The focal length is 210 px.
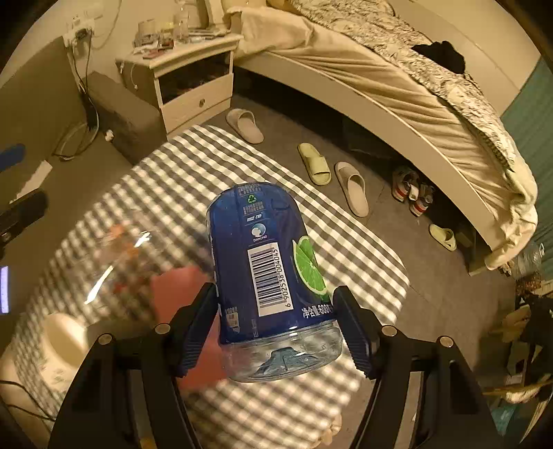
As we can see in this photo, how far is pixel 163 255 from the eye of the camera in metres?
0.207

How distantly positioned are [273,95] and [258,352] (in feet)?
4.784

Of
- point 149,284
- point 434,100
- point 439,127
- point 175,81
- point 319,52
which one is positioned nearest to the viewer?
point 149,284

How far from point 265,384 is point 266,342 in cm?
13.5

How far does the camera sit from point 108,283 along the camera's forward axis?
0.180 metres

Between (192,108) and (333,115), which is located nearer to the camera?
(192,108)

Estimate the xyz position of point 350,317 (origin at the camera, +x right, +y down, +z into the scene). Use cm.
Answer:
(3.3, 3.8, 8.5)

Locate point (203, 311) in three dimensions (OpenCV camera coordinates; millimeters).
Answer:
(-33, 36, 89)

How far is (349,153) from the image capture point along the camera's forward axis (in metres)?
1.078

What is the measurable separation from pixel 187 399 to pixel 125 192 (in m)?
0.257

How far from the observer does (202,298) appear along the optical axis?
95mm

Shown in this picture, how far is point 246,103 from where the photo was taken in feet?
3.671

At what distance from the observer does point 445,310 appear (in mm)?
803

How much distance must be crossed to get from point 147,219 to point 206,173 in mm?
95

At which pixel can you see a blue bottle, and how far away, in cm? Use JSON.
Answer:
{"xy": [266, 273], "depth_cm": 10.3}

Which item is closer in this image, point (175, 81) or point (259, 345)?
point (259, 345)

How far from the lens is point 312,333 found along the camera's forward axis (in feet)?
0.297

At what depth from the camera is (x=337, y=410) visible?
16.6 cm
